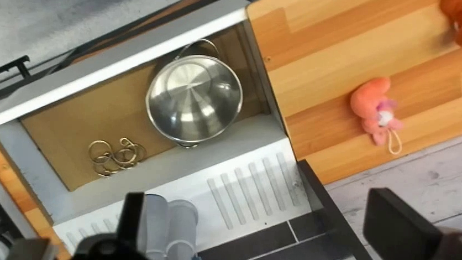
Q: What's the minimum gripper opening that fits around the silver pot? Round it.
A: I'd estimate 12 cm.
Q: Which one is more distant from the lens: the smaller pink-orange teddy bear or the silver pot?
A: My answer is the silver pot.
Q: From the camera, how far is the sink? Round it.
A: It's 53 cm away.
